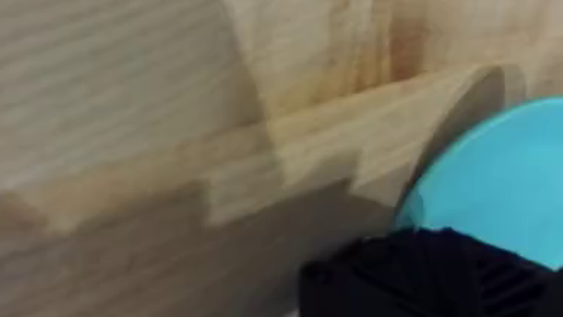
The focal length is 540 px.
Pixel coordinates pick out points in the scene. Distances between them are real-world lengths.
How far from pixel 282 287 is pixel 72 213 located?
8.2 cm

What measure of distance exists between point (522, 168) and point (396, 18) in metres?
0.091

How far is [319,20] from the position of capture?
125 mm

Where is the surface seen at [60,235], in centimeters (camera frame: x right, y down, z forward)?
(-4.0, 1.4, 9.8)

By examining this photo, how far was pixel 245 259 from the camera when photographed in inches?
5.64

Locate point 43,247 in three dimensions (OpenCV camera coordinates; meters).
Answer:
(-0.042, 0.016, 0.096)

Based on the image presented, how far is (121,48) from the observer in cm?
9.2

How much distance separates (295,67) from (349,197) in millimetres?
58

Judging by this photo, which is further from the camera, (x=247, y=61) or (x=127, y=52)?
(x=247, y=61)

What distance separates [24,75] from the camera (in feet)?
0.269

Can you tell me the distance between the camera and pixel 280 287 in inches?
6.41

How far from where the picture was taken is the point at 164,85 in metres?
0.101

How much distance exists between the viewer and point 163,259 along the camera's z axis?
0.120 m

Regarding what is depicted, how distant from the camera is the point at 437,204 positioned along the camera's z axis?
7.74 inches

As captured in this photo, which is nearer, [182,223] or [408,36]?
[182,223]

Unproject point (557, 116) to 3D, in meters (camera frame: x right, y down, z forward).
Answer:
(0.099, -0.015, 0.196)

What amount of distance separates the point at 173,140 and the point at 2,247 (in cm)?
3.6

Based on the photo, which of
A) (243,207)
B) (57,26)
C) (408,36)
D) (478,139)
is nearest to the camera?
(57,26)

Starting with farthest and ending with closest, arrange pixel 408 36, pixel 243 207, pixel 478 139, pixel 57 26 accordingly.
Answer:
pixel 478 139, pixel 408 36, pixel 243 207, pixel 57 26

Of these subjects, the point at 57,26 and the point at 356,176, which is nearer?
the point at 57,26

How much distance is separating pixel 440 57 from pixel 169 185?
10.3 centimetres

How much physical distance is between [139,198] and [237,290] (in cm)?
5.1

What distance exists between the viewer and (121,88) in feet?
0.312
